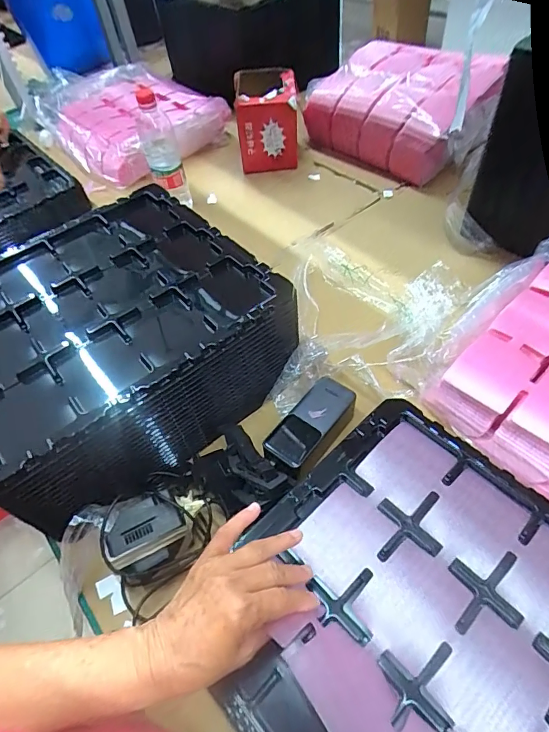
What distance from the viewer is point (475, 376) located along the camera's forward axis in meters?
0.501

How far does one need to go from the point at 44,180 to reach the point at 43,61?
749mm

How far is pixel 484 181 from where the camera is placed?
0.678m

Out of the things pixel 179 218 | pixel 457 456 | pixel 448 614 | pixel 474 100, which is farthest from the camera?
pixel 474 100

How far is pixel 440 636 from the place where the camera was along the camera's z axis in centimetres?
36.5

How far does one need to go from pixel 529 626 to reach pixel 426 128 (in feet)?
2.497

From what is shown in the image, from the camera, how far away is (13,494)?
405mm

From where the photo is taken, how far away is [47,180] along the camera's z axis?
918 millimetres

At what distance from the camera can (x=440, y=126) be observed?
2.591 feet

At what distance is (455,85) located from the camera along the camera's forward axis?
805 mm

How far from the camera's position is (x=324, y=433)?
0.512m

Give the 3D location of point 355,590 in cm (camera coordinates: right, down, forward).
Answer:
(7.4, 20.5, 39.7)

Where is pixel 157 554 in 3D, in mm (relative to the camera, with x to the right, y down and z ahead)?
(-120, 193, 447)

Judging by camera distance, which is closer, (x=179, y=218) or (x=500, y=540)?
(x=500, y=540)

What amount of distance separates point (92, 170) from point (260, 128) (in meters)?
0.419

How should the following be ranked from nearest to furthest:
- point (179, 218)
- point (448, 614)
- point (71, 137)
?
1. point (448, 614)
2. point (179, 218)
3. point (71, 137)

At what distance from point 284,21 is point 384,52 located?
0.705 ft

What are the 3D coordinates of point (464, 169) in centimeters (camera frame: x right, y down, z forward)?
(35.6, -36.8, 81.4)

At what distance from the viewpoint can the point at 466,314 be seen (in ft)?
1.794

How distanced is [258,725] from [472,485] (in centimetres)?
28.4

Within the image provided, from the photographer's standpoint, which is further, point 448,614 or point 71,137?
point 71,137

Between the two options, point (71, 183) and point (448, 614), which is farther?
point (71, 183)

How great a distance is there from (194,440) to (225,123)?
0.786 meters
